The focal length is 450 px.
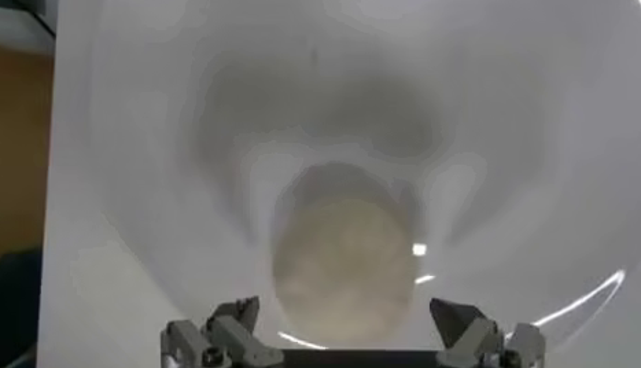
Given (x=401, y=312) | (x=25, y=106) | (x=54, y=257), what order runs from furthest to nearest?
(x=25, y=106)
(x=54, y=257)
(x=401, y=312)

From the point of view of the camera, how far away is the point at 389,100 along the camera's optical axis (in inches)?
10.23

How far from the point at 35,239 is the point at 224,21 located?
102.7cm

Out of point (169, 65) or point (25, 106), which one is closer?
point (169, 65)

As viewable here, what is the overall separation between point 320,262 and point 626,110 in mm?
198

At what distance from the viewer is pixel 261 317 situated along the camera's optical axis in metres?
0.265

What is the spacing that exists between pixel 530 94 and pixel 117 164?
0.237m

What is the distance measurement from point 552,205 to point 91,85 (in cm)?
27.9

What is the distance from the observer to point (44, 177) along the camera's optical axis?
102.6 centimetres

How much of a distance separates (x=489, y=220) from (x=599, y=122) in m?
0.085

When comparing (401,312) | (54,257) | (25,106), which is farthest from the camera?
(25,106)

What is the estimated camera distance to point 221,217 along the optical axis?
0.857 ft

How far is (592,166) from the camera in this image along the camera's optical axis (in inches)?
10.39

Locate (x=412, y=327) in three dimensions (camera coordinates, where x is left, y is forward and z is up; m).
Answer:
(-0.057, 0.272, -0.088)

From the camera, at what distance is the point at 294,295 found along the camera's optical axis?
0.247 metres

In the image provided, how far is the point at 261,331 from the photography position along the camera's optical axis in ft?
0.872

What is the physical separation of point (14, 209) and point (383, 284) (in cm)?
108.7

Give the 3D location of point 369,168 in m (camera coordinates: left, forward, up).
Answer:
(-0.029, 0.263, 0.009)

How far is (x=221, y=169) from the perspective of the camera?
0.259 m

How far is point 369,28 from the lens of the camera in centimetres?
25.5

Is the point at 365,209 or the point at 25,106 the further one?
the point at 25,106

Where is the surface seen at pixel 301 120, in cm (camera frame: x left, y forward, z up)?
(1.1, 26.0, 3.6)
